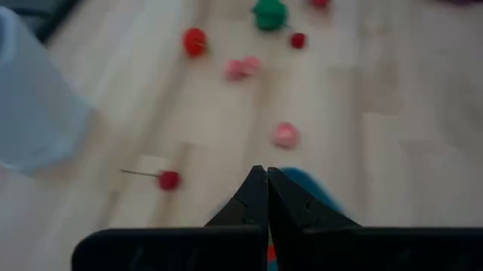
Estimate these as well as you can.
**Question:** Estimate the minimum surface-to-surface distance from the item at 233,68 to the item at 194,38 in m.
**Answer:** 0.048 meters

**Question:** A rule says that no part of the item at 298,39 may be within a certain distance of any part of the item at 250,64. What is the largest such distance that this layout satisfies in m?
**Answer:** 0.065 meters

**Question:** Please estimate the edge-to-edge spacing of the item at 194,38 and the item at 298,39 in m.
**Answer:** 0.129 meters

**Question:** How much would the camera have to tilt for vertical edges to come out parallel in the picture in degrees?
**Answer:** 61 degrees

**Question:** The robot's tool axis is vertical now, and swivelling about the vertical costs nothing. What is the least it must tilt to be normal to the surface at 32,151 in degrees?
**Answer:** 87 degrees

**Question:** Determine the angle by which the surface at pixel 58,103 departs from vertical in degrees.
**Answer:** 11 degrees

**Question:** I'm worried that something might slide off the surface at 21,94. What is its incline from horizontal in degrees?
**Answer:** 84 degrees

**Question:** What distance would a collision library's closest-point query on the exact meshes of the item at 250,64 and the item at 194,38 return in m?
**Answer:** 0.070 meters

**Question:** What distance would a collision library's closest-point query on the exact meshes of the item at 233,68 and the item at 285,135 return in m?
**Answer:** 0.097 meters

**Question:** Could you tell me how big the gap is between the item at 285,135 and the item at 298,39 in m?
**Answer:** 0.144 meters

